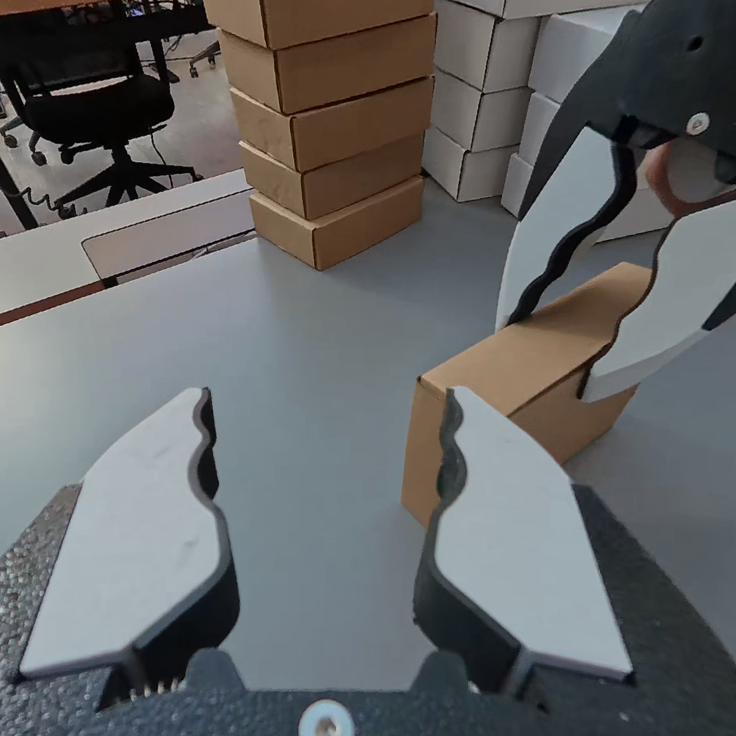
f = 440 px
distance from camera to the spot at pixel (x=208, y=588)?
About 63 millimetres
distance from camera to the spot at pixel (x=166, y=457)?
About 90 millimetres
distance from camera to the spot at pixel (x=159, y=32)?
About 1473 millimetres
